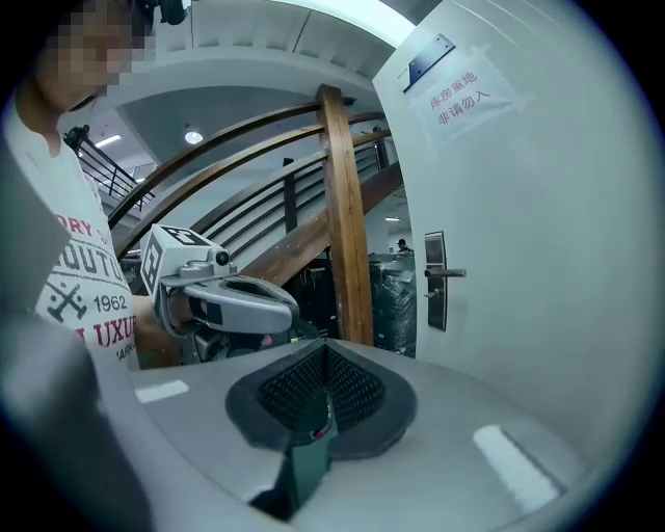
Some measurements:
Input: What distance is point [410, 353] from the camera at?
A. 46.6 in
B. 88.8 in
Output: A
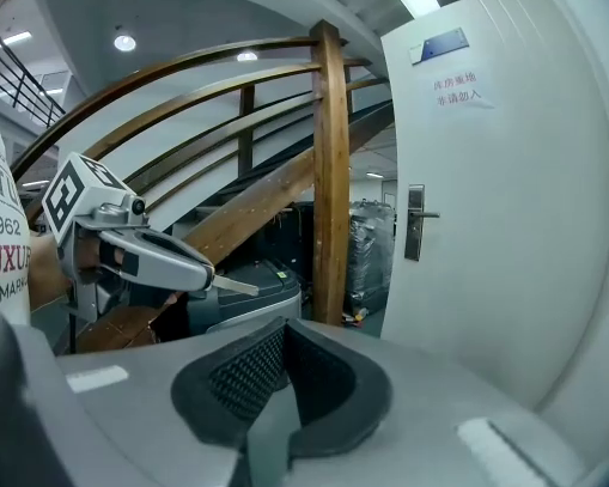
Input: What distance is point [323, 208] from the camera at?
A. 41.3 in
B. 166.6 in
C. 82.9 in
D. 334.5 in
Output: A
